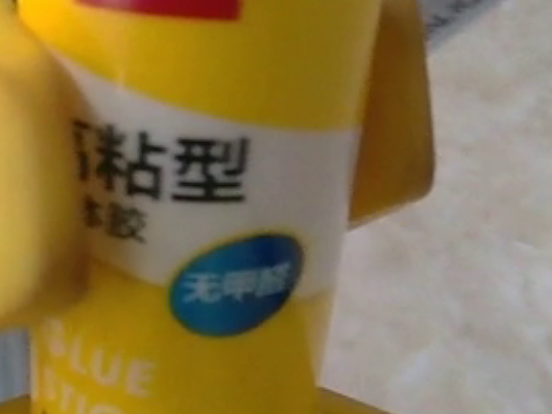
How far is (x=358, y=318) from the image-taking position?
574 mm

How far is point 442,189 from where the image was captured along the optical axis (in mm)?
608

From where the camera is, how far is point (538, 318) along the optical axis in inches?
20.16

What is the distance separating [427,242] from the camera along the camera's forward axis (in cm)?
58.5

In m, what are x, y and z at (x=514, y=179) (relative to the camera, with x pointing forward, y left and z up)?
(0.583, -0.159, 0.020)

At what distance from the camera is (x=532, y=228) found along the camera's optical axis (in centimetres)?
55.2

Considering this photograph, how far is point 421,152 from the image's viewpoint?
0.216ft

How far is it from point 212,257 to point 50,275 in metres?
0.010

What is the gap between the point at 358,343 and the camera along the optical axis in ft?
1.841

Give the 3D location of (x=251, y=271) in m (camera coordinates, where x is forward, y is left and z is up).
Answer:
(0.054, 0.002, -0.004)

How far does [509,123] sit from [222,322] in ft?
1.936

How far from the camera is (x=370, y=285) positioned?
0.585 meters

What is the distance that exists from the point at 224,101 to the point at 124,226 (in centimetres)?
1.0

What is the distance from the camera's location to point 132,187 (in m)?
0.050

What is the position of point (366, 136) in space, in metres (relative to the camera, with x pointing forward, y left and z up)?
(0.063, -0.007, 0.005)
